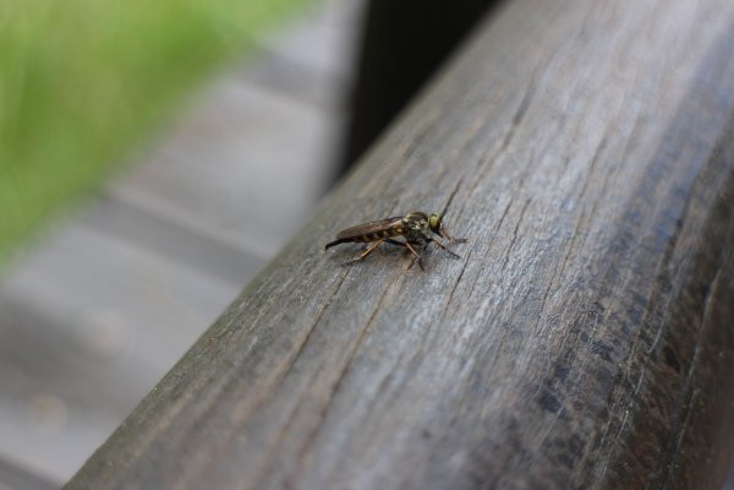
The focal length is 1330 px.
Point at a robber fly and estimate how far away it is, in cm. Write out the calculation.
Location: (395, 228)
Edge pixels: (327, 244), (464, 239)
Span in pixels = √((464 - 327)² + (244 - 239)²) = 137 px
Physical span ≈ 1.8 cm
Depth = focal length × physical span / span in pixels = 1330 × 1.8 / 137 = 17.5 cm
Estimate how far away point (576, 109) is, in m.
0.186
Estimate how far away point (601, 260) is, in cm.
15.8
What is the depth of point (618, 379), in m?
0.145
